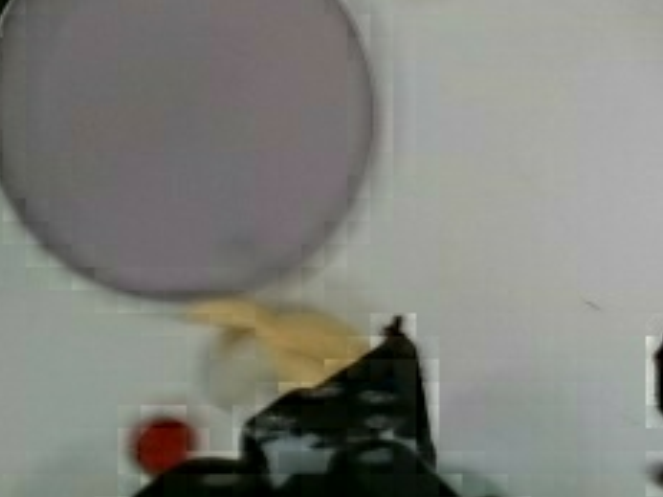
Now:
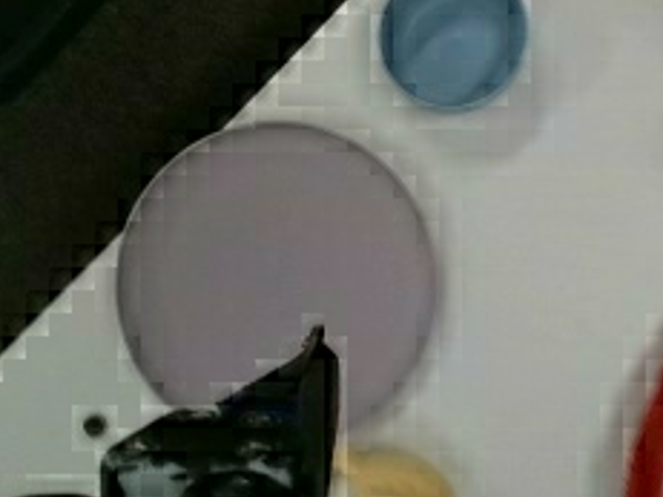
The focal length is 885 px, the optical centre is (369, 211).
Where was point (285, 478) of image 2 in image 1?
on the gripper
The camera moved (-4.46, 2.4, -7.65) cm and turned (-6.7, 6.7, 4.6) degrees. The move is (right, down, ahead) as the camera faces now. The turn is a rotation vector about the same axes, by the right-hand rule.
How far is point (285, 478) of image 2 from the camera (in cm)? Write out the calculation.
Same point in image 1: it moves with the camera, so can't triangulate
Depth by eye ≈ 11.0 cm
